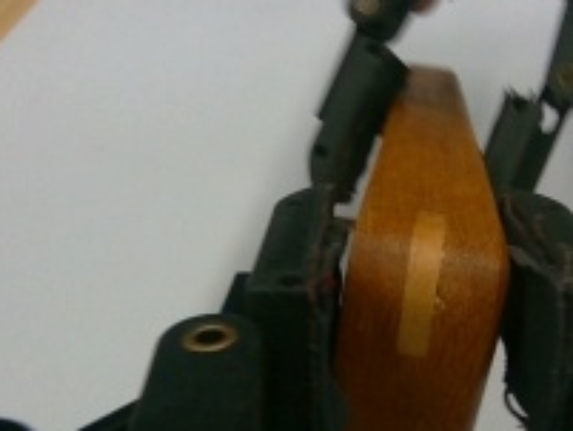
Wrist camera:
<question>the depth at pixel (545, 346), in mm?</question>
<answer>About 74 mm</answer>
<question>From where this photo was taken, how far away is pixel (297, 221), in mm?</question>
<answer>About 96 mm</answer>
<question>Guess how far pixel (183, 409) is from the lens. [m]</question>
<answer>About 0.062 m</answer>
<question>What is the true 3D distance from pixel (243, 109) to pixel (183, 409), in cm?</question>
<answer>About 32.6 cm</answer>
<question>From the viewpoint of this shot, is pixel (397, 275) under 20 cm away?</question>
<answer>Yes</answer>
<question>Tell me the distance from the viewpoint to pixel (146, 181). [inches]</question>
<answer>About 14.0 in</answer>
